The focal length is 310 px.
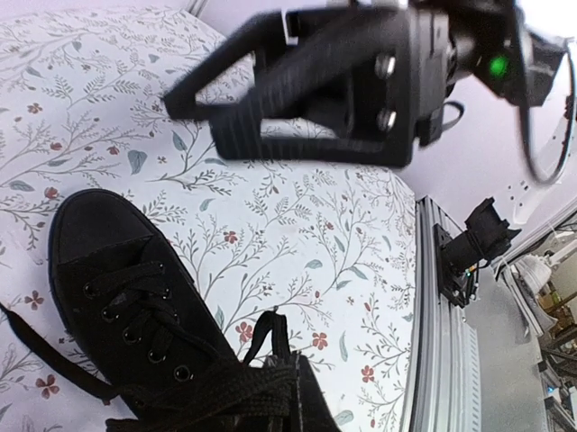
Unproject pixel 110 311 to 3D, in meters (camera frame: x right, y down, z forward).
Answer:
(-0.090, 0.051, 0.135)

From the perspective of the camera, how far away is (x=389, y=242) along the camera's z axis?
1.430 feet

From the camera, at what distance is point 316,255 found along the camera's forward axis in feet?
1.068

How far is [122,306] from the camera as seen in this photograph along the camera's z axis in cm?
13.8

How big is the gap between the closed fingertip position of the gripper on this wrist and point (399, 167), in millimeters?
87

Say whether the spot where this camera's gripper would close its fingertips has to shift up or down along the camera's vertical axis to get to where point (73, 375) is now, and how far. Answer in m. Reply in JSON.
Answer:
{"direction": "down", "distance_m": 0.042}

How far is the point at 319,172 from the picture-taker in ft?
1.451

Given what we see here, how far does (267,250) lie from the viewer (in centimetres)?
28.9

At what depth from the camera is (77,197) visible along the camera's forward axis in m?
0.160

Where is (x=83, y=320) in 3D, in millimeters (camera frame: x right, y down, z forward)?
(-105, 57, 129)

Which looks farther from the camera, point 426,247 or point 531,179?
point 426,247

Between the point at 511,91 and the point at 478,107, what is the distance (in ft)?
1.604

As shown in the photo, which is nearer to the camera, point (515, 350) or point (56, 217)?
point (56, 217)

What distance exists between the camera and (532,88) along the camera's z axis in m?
0.152

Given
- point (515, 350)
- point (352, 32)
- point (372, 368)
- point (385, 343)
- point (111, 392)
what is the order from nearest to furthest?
point (352, 32) < point (111, 392) < point (372, 368) < point (385, 343) < point (515, 350)

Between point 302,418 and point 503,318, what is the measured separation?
0.714 meters

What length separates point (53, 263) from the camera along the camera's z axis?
0.136m

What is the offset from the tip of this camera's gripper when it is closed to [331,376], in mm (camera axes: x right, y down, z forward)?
(39, 89, 142)

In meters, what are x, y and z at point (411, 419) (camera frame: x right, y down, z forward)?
(0.129, 0.213, 0.246)

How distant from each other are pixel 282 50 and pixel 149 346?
0.524 ft

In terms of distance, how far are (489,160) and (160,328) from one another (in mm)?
730

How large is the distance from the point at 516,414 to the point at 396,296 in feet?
1.196

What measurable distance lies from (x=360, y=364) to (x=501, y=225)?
1.067ft

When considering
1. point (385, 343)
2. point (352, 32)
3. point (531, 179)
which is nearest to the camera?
point (352, 32)

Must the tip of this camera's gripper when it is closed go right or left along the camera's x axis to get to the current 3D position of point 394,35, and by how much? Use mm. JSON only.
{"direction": "right", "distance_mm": 36}

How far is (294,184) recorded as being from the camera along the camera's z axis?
38.5 centimetres

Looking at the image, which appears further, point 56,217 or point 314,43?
point 56,217
